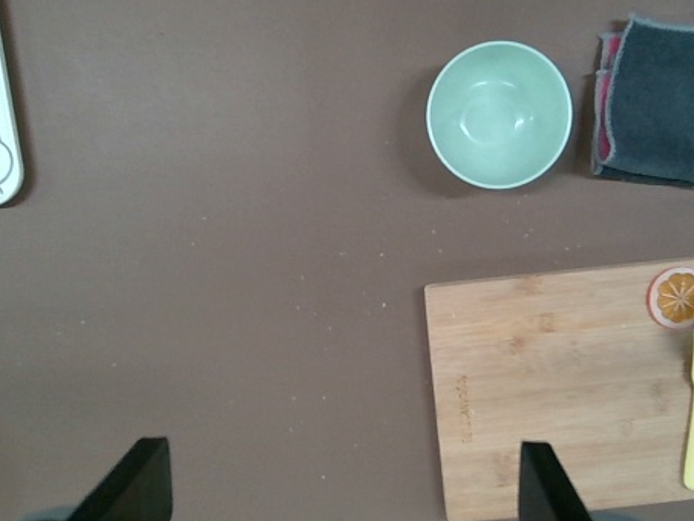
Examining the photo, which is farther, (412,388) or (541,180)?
(412,388)

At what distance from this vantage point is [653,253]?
536 mm

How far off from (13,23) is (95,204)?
17.7 cm

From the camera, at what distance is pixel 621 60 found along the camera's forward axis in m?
0.496

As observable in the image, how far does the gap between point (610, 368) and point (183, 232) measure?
0.422m

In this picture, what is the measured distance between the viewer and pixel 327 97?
53.8 centimetres

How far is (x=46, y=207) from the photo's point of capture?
575 mm

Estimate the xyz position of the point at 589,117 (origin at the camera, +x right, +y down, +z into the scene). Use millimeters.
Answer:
(220, -131, 521)

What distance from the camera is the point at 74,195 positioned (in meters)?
0.571

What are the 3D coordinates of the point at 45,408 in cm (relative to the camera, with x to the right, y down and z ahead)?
(-29.6, 14.5, 60.9)

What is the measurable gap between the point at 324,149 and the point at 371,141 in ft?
0.145

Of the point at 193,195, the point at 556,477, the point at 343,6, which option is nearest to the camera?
the point at 556,477

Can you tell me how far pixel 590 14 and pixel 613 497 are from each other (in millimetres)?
458

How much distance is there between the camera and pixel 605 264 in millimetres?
542

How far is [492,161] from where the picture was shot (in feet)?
1.689

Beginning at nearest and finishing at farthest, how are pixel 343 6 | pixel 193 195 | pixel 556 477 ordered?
pixel 556 477 < pixel 343 6 < pixel 193 195

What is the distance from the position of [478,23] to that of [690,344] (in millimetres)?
355

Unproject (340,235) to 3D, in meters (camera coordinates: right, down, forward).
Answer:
(-0.005, -0.024, 0.558)

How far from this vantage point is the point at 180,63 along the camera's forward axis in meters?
0.544

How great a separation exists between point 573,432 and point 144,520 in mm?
504

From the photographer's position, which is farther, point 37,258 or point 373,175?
point 37,258

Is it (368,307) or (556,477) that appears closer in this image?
(556,477)

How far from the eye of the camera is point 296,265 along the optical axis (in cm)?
56.6
